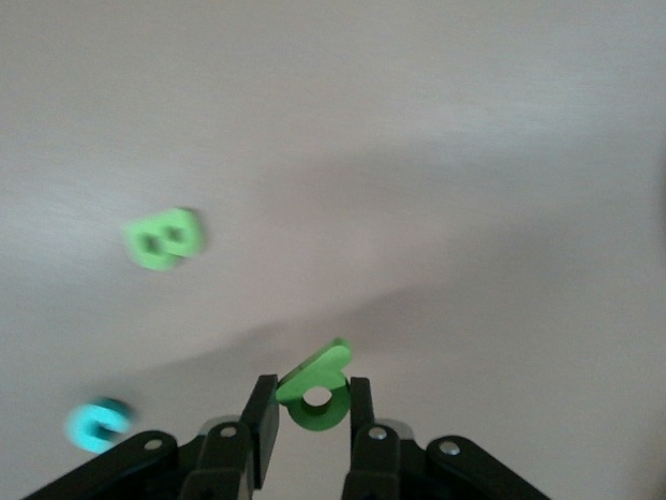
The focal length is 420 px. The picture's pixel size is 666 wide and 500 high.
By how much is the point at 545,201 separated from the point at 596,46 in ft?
0.273

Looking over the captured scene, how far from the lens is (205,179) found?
20.4cm

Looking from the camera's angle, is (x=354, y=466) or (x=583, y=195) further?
(x=583, y=195)

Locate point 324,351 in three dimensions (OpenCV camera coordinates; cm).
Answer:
(-0.3, 3.7, 15.1)

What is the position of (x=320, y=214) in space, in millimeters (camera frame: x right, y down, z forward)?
(-6, -18, 211)

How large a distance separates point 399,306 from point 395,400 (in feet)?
0.174

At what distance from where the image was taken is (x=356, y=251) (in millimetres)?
214

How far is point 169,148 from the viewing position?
0.201 m

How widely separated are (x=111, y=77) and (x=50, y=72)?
2.6 cm

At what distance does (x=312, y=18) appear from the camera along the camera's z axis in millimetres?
200

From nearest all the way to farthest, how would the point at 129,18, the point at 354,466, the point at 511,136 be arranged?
the point at 354,466 < the point at 129,18 < the point at 511,136

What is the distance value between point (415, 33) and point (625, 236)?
6.26 inches

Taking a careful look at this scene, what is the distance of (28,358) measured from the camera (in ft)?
0.674

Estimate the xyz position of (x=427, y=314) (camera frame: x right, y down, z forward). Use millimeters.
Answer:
(51, 35, 222)

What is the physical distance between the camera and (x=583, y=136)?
0.219 meters

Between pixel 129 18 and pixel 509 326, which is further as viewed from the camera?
pixel 509 326

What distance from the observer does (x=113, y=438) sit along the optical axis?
21.2 centimetres

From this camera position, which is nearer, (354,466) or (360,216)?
(354,466)

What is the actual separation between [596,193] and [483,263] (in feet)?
0.241

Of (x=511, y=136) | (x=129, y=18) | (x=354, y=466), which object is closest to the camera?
(x=354, y=466)

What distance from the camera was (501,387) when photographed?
23.0 cm

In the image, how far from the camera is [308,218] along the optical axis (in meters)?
0.210

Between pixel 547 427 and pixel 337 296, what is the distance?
146 mm
